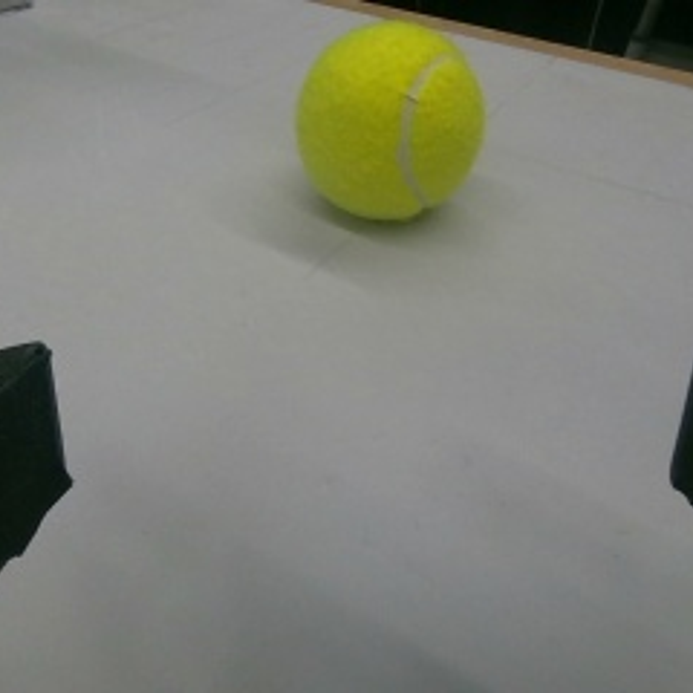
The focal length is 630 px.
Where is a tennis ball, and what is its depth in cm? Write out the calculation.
Pixel: (394, 99)
Opposite edges: (295, 119), (483, 119)
Apparent size = 483 − 295 = 188 px
Actual size ≈ 6.2 cm
Distance from the camera = focal length × actual size / apparent size = 630 × 6.2 / 188 = 20.8 cm
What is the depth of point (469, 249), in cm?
22.7
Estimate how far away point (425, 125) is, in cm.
19.4
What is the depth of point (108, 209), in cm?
23.7
